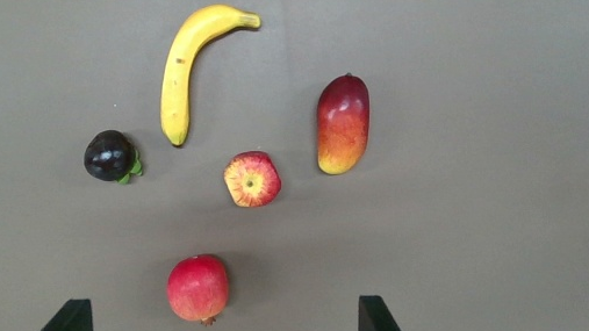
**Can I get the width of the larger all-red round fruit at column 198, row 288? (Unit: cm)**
7.5 centimeters

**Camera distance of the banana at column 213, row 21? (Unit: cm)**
53.0 centimeters

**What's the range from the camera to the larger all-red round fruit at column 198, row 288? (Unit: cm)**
53.6 centimeters

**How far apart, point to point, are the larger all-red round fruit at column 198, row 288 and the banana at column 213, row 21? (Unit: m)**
0.318 meters

